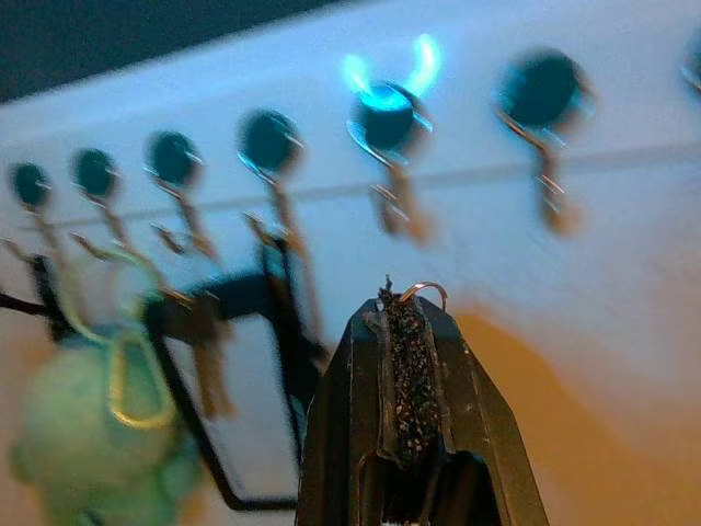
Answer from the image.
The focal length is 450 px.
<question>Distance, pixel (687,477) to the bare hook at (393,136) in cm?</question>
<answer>13.0 centimetres</answer>
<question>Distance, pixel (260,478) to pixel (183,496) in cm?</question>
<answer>4.1 centimetres</answer>
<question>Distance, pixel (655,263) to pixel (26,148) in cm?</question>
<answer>24.0 centimetres</answer>
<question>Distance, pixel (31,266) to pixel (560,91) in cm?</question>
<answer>22.5 centimetres</answer>
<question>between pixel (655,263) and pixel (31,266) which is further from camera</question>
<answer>Pixel (31,266)</answer>
